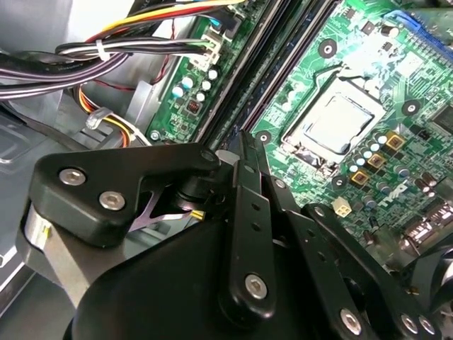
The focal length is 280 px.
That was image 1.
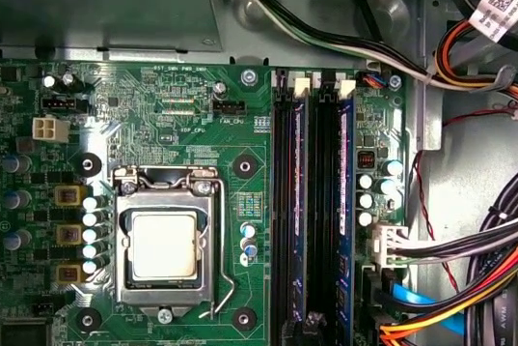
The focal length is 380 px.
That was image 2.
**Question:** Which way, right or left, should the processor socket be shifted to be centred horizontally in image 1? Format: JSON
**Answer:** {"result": "left"}

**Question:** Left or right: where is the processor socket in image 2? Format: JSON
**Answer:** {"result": "left"}

